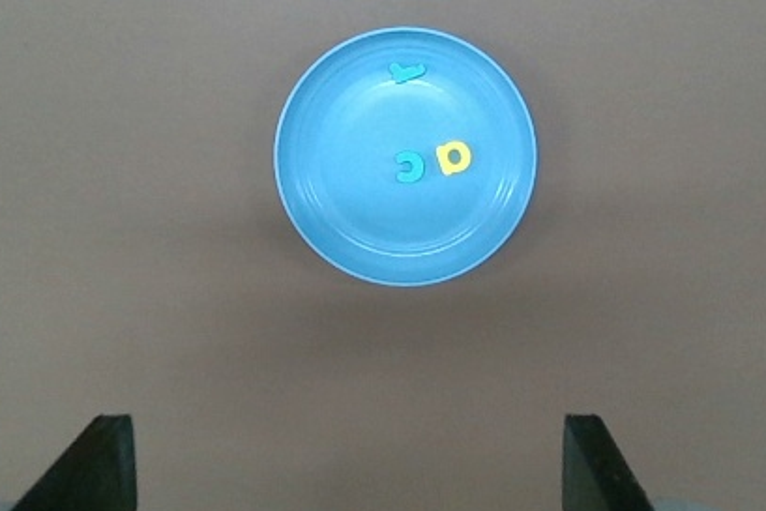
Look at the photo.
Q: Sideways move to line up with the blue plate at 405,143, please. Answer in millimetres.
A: right: 16 mm
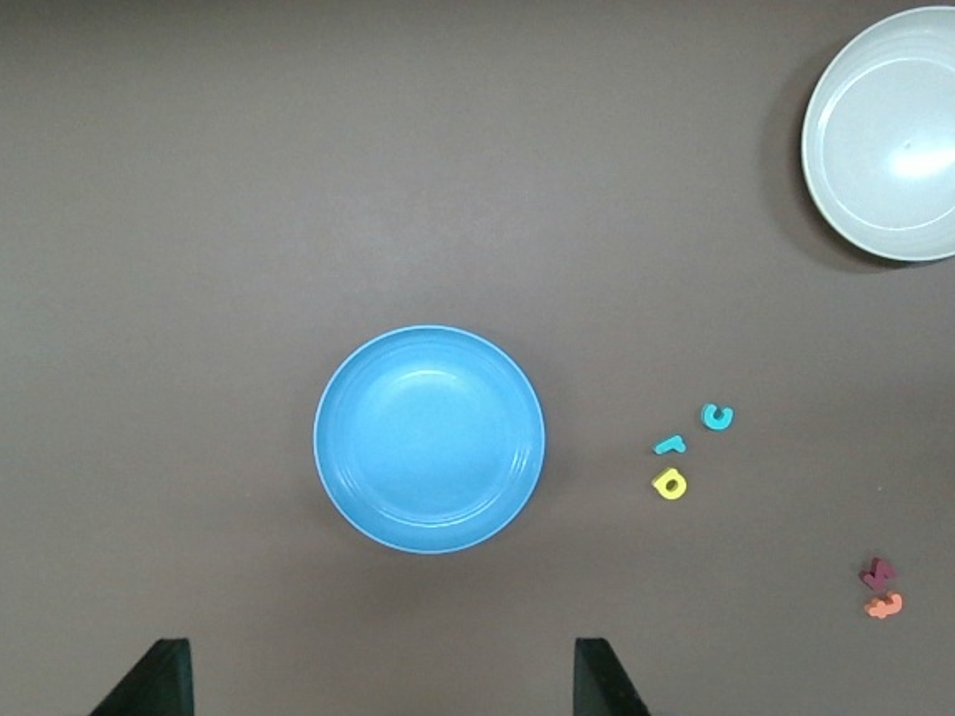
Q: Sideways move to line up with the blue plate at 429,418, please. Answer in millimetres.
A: right: 13 mm
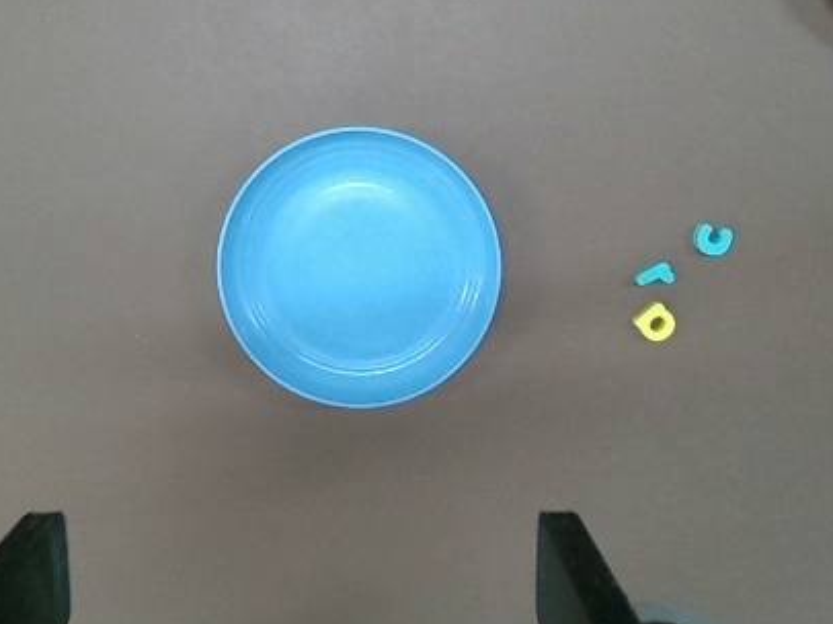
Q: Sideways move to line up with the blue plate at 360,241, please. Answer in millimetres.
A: right: 13 mm
